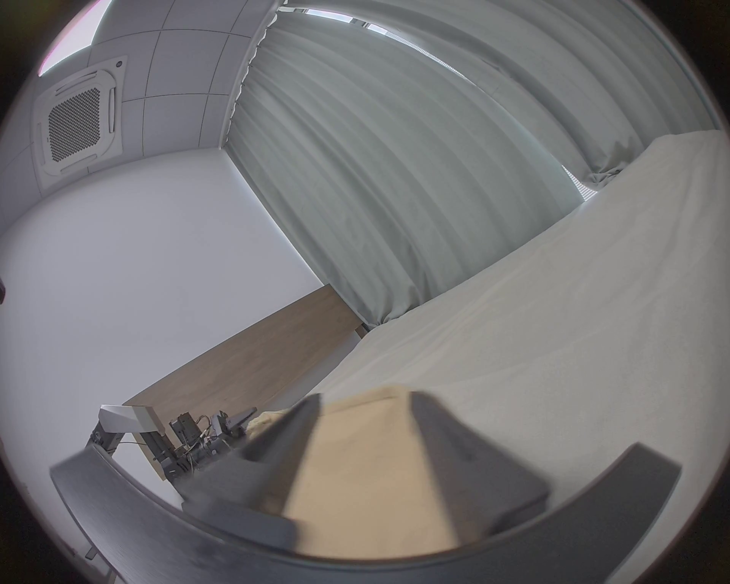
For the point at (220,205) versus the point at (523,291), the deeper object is the point at (220,205).
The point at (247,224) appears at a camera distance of 1.38 m.
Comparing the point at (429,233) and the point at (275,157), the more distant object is the point at (275,157).
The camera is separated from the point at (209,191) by 1.29 m.
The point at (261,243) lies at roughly 1.38 m from the camera.
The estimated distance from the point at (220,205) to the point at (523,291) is 1.92 m.
